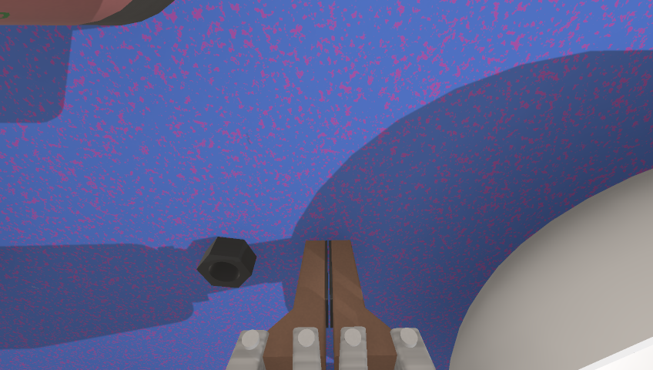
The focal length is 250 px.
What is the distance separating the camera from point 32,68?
0.238 feet

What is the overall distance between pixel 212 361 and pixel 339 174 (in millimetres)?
160

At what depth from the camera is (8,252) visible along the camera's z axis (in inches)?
4.34

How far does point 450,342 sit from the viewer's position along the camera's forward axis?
6.21 inches

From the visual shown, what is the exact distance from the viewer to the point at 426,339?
155 millimetres

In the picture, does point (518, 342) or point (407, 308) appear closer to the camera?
point (518, 342)

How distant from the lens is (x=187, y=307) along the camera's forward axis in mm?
133

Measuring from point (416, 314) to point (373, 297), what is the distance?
0.101 ft

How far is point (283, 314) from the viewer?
13.8 cm

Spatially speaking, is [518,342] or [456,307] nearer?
[518,342]

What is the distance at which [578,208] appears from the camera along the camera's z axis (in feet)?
0.256

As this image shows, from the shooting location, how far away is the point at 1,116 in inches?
3.13

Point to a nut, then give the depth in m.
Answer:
[226, 270], 0.112 m

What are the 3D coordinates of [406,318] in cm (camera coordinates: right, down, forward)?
(4.5, 7.5, 14.3)

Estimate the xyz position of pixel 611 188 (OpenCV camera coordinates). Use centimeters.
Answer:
(8.7, 0.1, 7.7)

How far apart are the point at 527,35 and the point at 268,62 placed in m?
0.073

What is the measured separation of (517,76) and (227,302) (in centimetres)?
15.4
